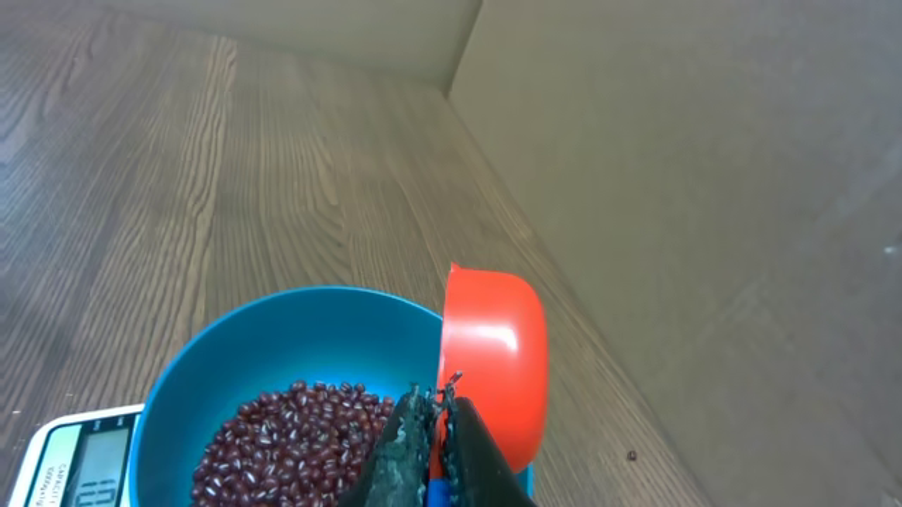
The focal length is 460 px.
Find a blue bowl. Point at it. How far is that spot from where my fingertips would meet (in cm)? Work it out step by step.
Where the fingertips would meet: at (446, 419), depth ≈ 9.5 cm
Blue bowl: at (333, 335), depth ≈ 27.4 cm
Ahead = object depth − fingertip depth = 27.4 − 9.5 = 17.9 cm
Right of the fingertips ≈ -6.8 cm
Down from the fingertips ≈ 1.6 cm
Straight-line distance = √(ahead² + right² + down²) = √(17.9² + (-6.8)² + 1.6²) = 19.2 cm
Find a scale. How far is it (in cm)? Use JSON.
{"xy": [73, 472], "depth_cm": 22.6}
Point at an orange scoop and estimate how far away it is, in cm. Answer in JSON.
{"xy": [493, 326], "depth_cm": 11.8}
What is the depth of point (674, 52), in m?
0.427
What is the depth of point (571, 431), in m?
0.370
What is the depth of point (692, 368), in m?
0.384
